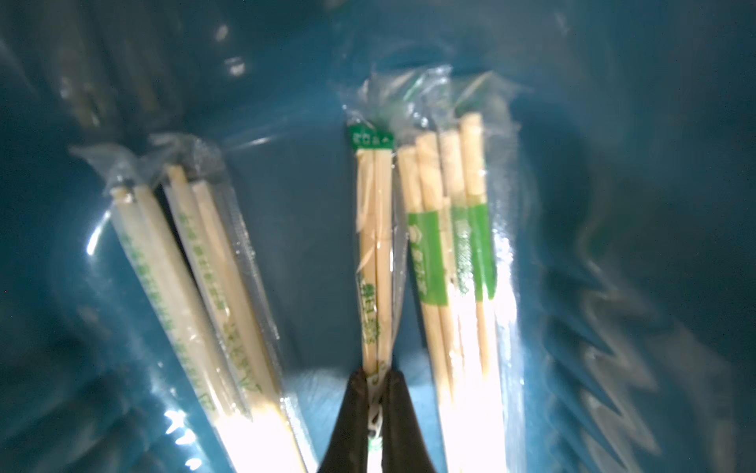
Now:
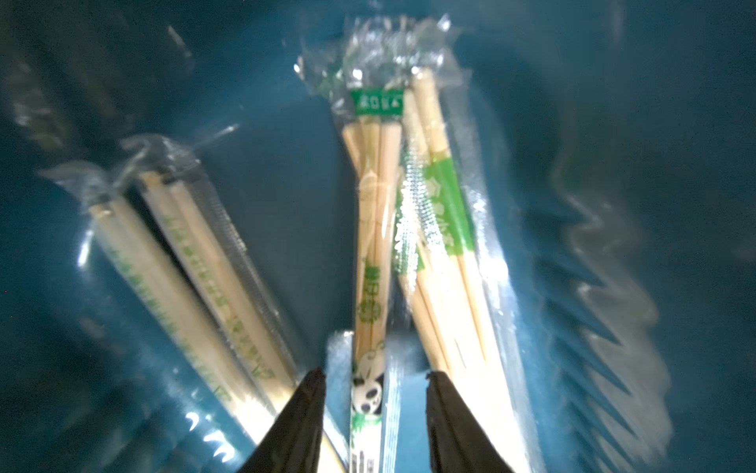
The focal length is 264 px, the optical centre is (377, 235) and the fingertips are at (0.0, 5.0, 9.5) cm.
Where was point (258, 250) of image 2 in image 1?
[266, 261]
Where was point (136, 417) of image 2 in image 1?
[113, 411]
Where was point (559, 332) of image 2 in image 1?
[562, 394]
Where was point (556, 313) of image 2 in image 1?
[561, 374]
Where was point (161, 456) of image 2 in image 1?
[130, 458]
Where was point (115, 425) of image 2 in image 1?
[90, 418]
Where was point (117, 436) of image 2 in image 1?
[89, 430]
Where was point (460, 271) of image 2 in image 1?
[476, 315]
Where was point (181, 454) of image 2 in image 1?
[152, 458]
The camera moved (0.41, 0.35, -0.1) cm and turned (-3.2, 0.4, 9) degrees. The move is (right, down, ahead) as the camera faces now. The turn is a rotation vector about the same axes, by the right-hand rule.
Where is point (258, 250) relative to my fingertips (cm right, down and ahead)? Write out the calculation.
In image 1: (266, 261)
Lens distortion: small, but non-square pixels can throw off triangulation
Estimated depth: about 8.2 cm
Right of the camera = (x - centre x) * depth / focal length = (258 - 377) * 8.2 / 264 = -3.7 cm
Down from the camera = (y - centre y) * depth / focal length = (250 - 235) * 8.2 / 264 = 0.5 cm
Offset = (right, down, depth) - fingertips = (-3.7, 0.5, 8.2) - (0.0, 5.0, 9.5) = (-3.7, -4.5, -1.3) cm
Between the fingers? no
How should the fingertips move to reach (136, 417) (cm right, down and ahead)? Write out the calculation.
In image 1: (113, 411)
Lens distortion: small, but non-square pixels can throw off triangulation
Estimated depth: about 8.6 cm
Right of the camera: about -7.9 cm
Down from the camera: about 5.6 cm
Offset = (right, down, depth) - fingertips = (-7.9, 5.6, 8.6) - (0.0, 5.0, 9.5) = (-7.9, 0.6, -0.9) cm
Between the fingers? no
